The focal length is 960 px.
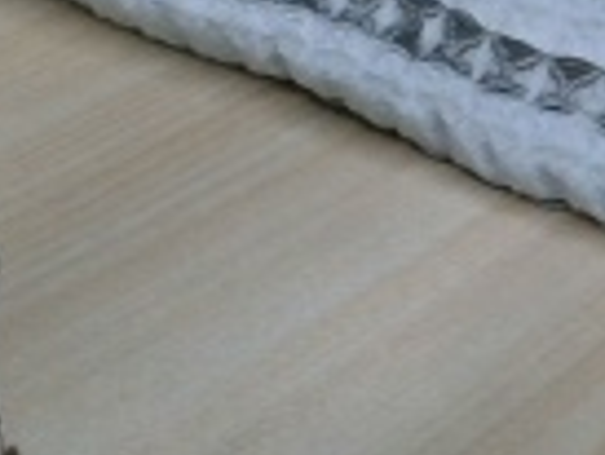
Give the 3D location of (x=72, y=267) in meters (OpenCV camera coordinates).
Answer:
(-0.034, 0.006, 0.142)

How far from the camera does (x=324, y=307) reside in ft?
0.469

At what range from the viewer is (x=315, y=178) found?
15.6 centimetres

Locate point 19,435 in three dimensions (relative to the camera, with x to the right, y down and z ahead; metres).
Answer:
(-0.038, 0.028, 0.127)

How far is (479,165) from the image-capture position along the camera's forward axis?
0.522ft

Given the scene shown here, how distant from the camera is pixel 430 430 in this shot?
134 millimetres

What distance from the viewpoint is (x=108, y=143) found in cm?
15.6

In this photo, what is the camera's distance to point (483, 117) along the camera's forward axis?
163mm

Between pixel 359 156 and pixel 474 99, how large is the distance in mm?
23

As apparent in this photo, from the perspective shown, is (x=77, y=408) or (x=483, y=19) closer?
(x=77, y=408)

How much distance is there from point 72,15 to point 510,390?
3.95 inches

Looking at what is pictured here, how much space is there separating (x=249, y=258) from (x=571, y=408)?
52mm

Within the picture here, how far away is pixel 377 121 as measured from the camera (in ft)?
0.536

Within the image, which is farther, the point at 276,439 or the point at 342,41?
the point at 342,41

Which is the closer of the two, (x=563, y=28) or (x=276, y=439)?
(x=276, y=439)

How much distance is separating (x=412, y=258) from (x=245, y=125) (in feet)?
0.120

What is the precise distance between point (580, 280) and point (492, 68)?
4.3cm

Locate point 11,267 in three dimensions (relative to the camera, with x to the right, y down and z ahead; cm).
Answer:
(-4.3, 0.6, 14.1)

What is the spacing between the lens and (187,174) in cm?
15.4

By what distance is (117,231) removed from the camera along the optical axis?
0.146m
